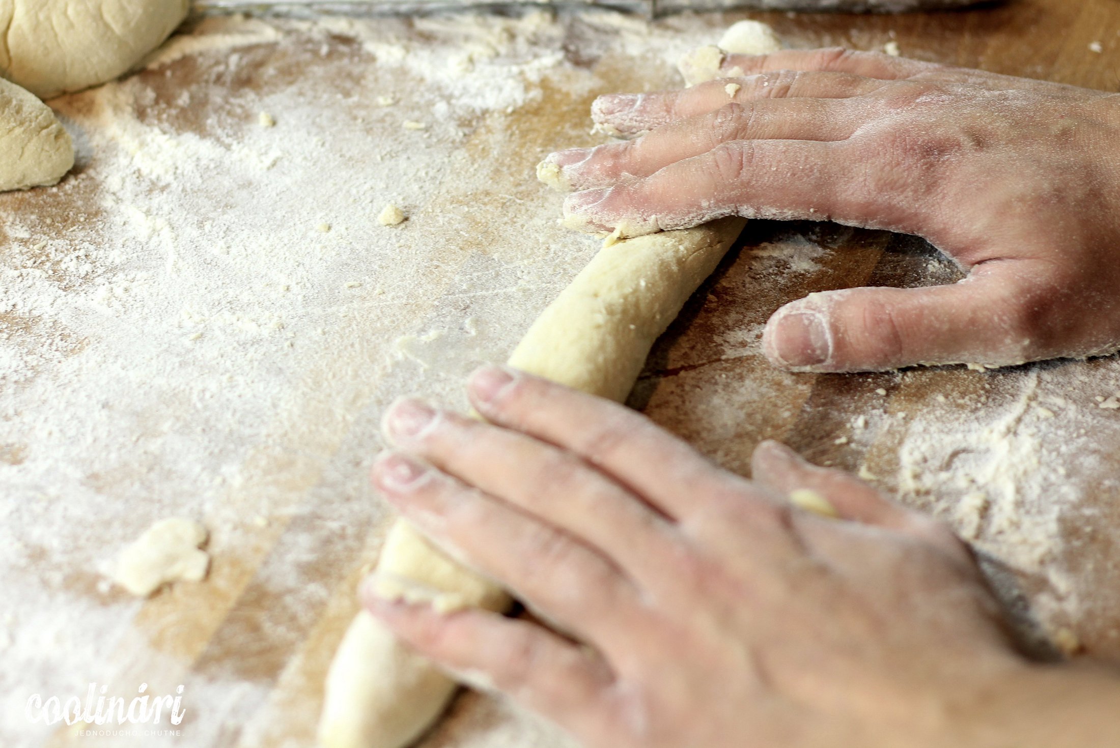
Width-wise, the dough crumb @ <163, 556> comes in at 0.6 in.
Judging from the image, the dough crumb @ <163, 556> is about 1.0 in long.
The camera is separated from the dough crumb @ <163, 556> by 11.1 in.
